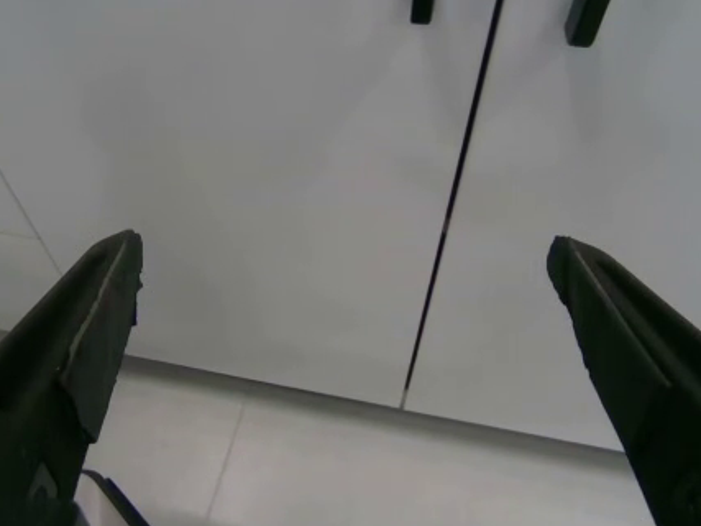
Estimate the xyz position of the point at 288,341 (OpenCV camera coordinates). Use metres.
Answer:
(-0.072, 0.089, 0.612)

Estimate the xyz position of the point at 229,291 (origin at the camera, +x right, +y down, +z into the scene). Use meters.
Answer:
(-0.126, 0.030, 0.551)

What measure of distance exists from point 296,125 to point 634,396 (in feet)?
1.031

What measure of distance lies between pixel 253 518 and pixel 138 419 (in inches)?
8.40

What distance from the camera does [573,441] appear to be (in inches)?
27.07

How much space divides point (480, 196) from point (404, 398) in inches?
13.64

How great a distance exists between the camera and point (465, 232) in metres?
0.435

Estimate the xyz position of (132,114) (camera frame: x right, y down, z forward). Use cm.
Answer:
(-15.9, -10.9, 38.3)

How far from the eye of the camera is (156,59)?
344mm

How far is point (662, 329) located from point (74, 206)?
0.490 metres

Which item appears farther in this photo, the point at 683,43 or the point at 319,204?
the point at 319,204

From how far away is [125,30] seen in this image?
0.330 m

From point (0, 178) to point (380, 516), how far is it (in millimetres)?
566

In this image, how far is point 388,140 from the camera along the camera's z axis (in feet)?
1.226

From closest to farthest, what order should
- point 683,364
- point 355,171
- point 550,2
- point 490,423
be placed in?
1. point 683,364
2. point 550,2
3. point 355,171
4. point 490,423

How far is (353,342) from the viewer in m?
0.594

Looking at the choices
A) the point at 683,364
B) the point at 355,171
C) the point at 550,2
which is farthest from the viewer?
the point at 355,171

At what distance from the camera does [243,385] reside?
77.2 centimetres

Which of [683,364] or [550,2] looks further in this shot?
[550,2]

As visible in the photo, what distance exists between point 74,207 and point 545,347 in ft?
1.544

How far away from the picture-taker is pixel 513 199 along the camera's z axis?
403mm

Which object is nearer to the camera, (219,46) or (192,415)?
(219,46)

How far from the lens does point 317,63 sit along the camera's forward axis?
0.333 metres
